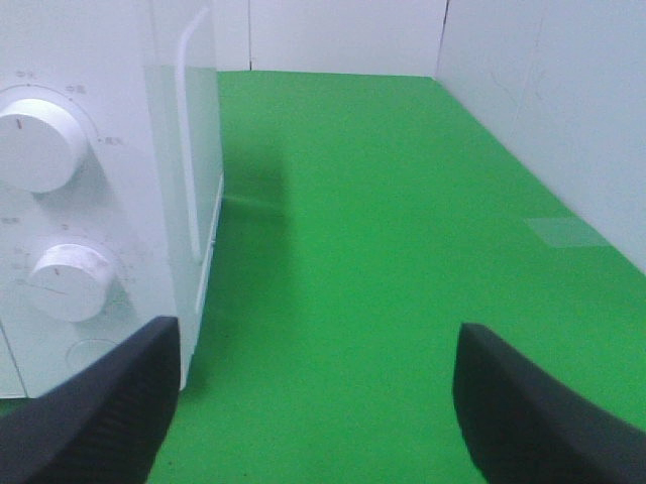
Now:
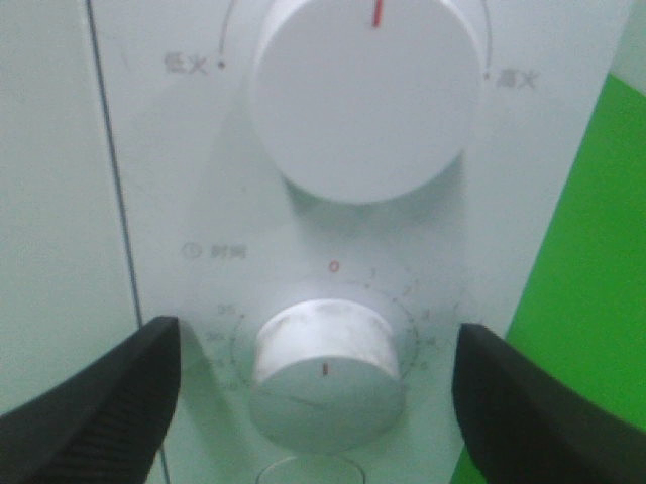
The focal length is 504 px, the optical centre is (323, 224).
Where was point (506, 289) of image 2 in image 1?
[157, 236]
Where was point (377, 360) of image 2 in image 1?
[83, 269]
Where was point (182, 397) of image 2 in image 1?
[7, 303]
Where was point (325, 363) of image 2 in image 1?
[55, 268]
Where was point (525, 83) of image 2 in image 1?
[117, 142]
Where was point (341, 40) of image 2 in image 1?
[12, 133]
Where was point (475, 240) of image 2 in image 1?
[129, 211]
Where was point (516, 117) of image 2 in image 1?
[121, 156]
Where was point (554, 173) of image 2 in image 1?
[152, 179]
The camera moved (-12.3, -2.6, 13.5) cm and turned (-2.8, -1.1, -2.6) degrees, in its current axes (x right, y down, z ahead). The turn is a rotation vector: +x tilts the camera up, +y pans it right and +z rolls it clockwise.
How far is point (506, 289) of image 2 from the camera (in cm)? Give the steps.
Same point in image 1: (157, 236)
Lens distortion: small
Corrected for the turn = (157, 236) rotated by (2.8, 1.1, 2.6) degrees = (168, 204)
Disparity in x = 168 - 506 = -338 px
Pixels from centre = 168 - 323 = -155 px
Depth = (focal length · move right - pixels from centre · move ahead) / disparity = (504 · (-12.3) - (-155) · 13.5) / (-338) = (-6199.2 - (-2092.5)) / (-338) = -4106.7 / (-338) = 12.1 cm
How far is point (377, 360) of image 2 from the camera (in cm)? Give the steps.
Same point in image 1: (83, 269)
Lens distortion: small
Corrected for the turn = (83, 269) rotated by (2.8, 1.1, 2.6) degrees = (94, 233)
Disparity in x = 94 - 377 = -283 px
Pixels from centre = 94 - 323 = -229 px
Depth = (focal length · move right - pixels from centre · move ahead) / disparity = (504 · (-12.3) - (-229) · 13.5) / (-283) = (-6199.2 - (-3091.5)) / (-283) = -3107.7 / (-283) = 11.0 cm
